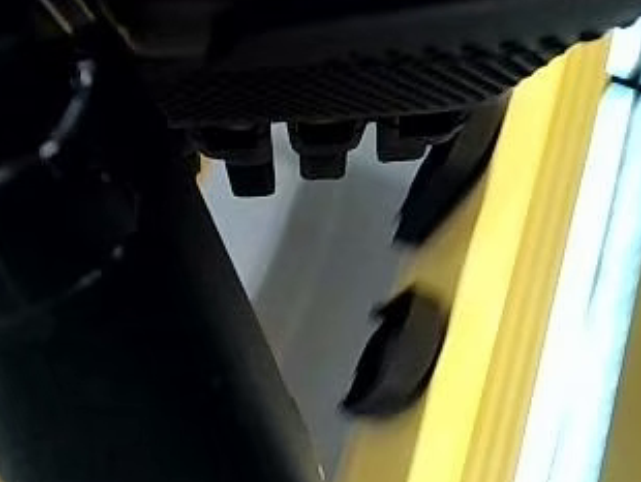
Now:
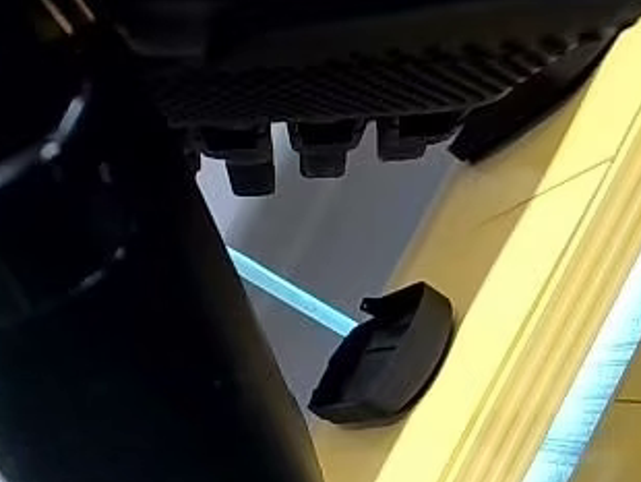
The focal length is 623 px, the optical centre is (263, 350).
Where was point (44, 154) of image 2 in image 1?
on the gripper
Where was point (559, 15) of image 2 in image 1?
on the gripper
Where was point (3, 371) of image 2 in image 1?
on the gripper
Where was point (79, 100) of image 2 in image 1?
on the gripper
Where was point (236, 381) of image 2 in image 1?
on the gripper
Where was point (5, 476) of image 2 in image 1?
on the gripper
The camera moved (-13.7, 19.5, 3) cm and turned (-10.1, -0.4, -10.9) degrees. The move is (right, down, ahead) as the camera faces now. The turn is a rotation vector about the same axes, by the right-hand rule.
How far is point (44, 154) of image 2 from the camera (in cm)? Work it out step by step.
Same point in image 1: it moves with the camera, so can't triangulate
Depth by eye ≈ 4.5 cm
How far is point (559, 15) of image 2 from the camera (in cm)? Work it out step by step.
Same point in image 1: it moves with the camera, so can't triangulate
Depth by eye ≈ 4.8 cm
